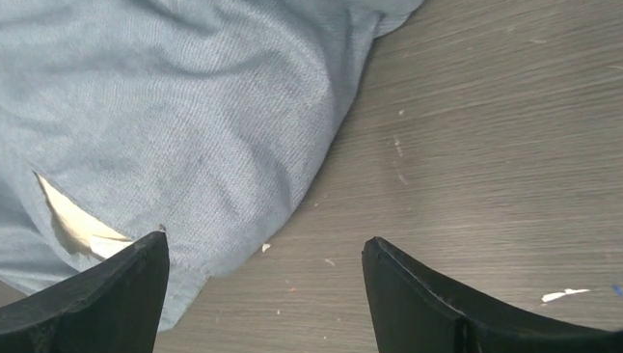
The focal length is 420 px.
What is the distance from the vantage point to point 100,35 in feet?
1.017

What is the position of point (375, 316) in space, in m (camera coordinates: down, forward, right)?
(0.044, 0.132, 0.020)

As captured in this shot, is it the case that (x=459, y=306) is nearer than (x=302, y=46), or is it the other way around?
(x=459, y=306)

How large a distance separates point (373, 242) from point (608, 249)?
21.6 centimetres

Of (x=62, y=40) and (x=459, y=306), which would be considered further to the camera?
(x=62, y=40)

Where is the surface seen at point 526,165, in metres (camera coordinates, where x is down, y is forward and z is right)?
(-0.007, 0.293, 0.143)

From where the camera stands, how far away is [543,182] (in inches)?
11.40

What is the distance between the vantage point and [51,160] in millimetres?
349

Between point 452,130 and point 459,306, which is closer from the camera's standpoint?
point 459,306

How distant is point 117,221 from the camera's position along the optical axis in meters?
0.334

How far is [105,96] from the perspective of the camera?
1.018 feet

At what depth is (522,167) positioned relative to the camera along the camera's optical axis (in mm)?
294

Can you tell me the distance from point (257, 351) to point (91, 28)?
0.326 metres

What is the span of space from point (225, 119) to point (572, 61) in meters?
0.224

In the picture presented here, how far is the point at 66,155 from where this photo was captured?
342mm

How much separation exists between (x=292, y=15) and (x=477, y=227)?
195 mm

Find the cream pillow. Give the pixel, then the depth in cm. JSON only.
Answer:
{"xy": [67, 218], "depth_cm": 35.4}

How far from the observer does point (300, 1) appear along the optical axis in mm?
276
